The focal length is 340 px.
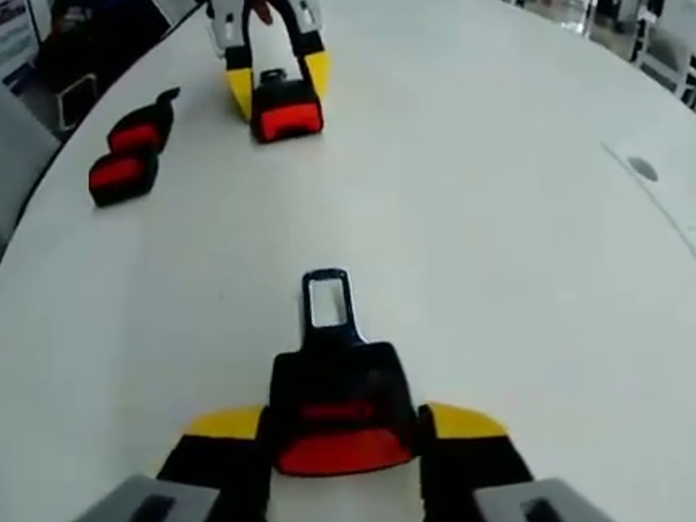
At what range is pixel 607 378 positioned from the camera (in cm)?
12.7

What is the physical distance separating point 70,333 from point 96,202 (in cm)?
10.6

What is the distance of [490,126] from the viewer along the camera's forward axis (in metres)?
0.264

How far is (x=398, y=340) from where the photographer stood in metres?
0.148

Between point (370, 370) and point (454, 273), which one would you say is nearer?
point (370, 370)

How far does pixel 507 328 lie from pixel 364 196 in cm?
11.4

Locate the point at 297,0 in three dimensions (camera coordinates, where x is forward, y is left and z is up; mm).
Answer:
(228, 41, 223)

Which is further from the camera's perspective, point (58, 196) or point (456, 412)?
point (58, 196)

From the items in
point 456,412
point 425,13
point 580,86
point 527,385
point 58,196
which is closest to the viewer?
point 456,412

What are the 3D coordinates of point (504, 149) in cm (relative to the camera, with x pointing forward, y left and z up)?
(24.2, -12.6, 8.9)

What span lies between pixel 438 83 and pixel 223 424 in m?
0.360

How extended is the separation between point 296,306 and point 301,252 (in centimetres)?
3.3

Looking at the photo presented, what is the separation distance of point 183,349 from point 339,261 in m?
0.091

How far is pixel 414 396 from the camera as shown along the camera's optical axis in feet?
0.433

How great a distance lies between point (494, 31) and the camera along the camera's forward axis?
530 millimetres

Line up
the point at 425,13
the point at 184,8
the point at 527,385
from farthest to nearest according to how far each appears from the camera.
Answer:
the point at 184,8
the point at 425,13
the point at 527,385

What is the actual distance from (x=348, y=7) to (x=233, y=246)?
2.417 feet

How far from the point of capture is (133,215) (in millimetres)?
203

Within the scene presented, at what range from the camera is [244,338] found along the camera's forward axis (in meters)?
0.149

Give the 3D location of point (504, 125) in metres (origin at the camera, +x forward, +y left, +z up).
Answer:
(0.268, -0.143, 0.122)

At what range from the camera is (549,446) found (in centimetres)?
11.2

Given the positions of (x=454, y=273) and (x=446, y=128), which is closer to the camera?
(x=454, y=273)

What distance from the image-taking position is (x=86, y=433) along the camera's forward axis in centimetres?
11.2
